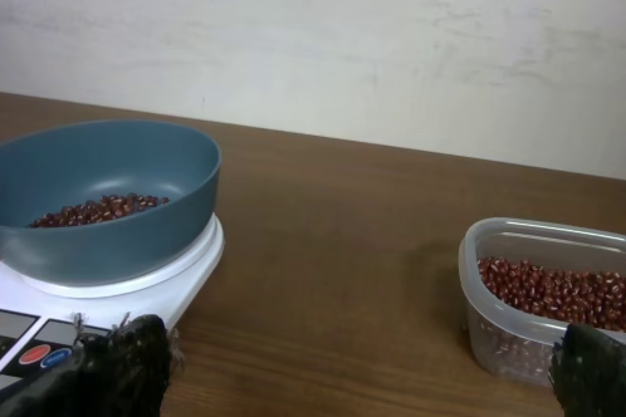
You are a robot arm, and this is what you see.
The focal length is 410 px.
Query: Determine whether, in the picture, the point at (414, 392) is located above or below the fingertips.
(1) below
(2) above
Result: (1)
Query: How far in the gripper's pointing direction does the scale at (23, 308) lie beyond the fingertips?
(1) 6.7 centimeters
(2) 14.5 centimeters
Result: (2)
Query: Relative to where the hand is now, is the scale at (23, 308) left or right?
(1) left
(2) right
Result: (1)
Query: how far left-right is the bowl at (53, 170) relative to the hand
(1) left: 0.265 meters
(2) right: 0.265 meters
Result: (1)
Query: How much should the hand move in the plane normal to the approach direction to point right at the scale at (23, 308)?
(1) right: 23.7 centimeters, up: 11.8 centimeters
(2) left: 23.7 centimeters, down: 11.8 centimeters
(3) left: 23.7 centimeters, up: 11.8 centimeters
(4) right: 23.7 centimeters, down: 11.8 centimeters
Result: (2)
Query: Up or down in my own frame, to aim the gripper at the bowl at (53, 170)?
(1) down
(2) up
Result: (1)
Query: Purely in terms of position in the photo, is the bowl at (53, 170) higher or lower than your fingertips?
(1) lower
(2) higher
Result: (2)
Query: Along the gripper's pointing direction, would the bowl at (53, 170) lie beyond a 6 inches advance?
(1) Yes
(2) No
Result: (1)
